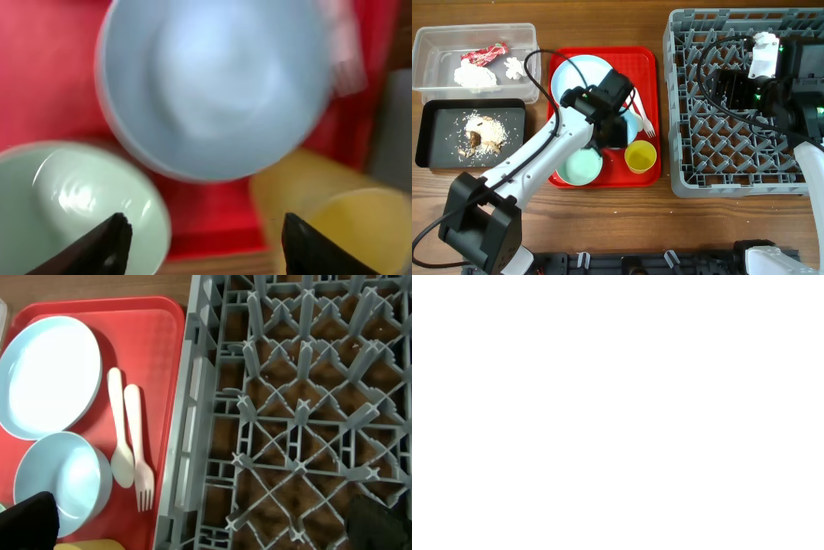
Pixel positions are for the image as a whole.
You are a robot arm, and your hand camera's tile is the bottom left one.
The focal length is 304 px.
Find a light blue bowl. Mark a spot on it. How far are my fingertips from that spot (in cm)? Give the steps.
Where the fingertips would meet: at (200, 507), depth ≈ 9.5 cm
Light blue bowl: at (60, 481), depth ≈ 39.2 cm
Ahead = object depth − fingertip depth = 39.2 − 9.5 = 29.7 cm
Right of the fingertips ≈ -18.4 cm
Down from the fingertips ≈ 7.6 cm
Distance = √(ahead² + right² + down²) = √(29.7² + (-18.4)² + 7.6²) = 35.8 cm
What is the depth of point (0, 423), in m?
0.42
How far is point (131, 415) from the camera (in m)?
0.39
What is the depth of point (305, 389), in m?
0.34
